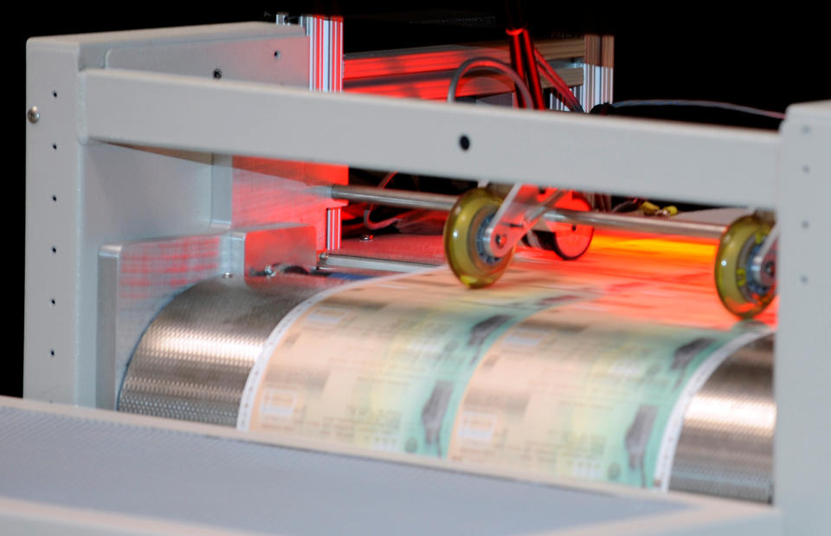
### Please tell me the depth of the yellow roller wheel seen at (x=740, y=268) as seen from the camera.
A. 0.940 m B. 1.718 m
B

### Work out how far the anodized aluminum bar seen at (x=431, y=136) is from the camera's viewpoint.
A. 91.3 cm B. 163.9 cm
B

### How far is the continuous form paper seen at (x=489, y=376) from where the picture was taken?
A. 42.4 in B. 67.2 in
B

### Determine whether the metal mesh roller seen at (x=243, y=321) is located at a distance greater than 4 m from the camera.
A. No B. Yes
A

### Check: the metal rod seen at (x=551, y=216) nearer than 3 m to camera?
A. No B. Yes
B

